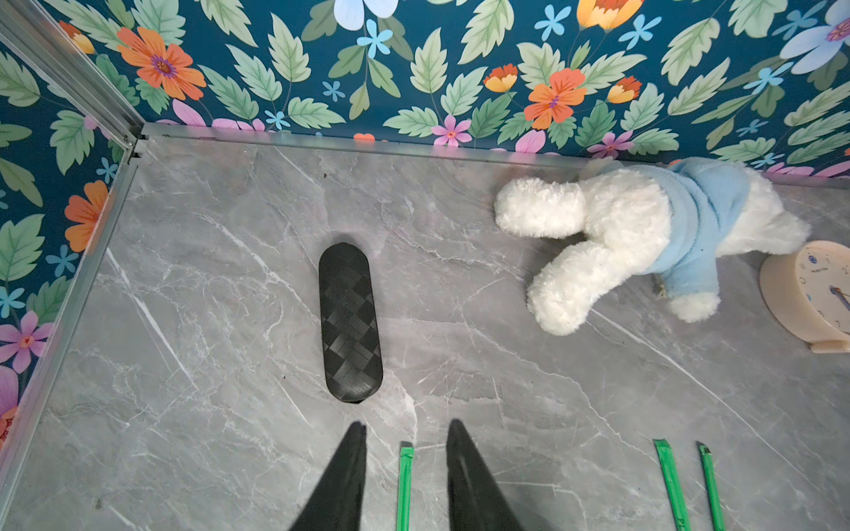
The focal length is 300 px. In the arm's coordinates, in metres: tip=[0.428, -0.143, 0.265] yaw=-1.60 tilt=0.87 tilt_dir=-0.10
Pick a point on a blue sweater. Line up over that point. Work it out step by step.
Blue sweater: at (704, 185)
Going straight down, the gripper lands at: (392, 410)
Offset right in the image ≈ 0.320 m
Offset up in the image ≈ 0.202 m
Image right, in the arm's axes = (cos(yaw), sin(yaw)) = (cos(-1.60), sin(-1.60)) = (-0.029, -1.000)
Image up, in the arm's axes = (-sin(yaw), cos(yaw)) = (1.000, -0.029)
Move = offset right × image right + offset up × image up = 0.320 × (-0.029, -1.000) + 0.202 × (1.000, -0.029) = (0.193, -0.326) m
New position = tip + move = (0.428, -0.143) + (0.193, -0.326) = (0.621, -0.469) m
Distance to move = √(0.193² + (-0.326)²) = 0.379 m
Already lined up (within 0.02 m)? 0.379 ≥ 0.02, so no
